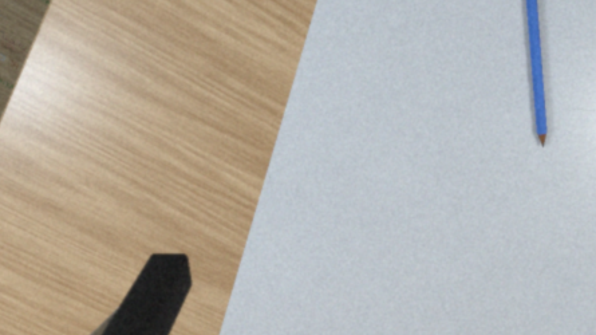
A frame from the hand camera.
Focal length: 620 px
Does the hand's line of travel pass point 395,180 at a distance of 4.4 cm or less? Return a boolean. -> False
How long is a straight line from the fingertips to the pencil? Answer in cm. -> 31.6 cm
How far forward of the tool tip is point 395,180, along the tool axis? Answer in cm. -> 28.6 cm
